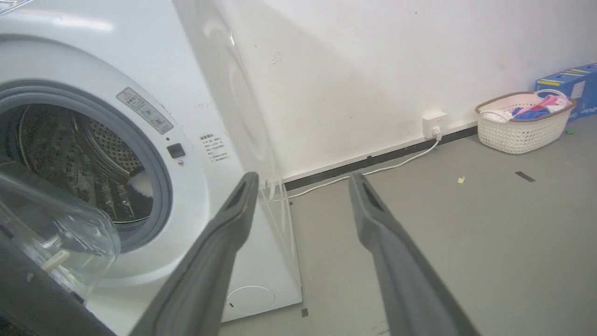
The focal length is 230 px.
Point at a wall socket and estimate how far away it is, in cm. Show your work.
Pixel: (436, 118)
Edges: (422, 125), (447, 125)
Size in pixels = 447 - 422 = 25 px
True size ≈ 10.4 cm
Depth = focal length · true size / size in pixels = 230 · 10.4 / 25 = 95.7 cm
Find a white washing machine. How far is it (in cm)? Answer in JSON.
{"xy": [114, 108], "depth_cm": 33.4}
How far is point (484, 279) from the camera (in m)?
0.517
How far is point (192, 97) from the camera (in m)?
0.320
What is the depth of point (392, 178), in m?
0.927
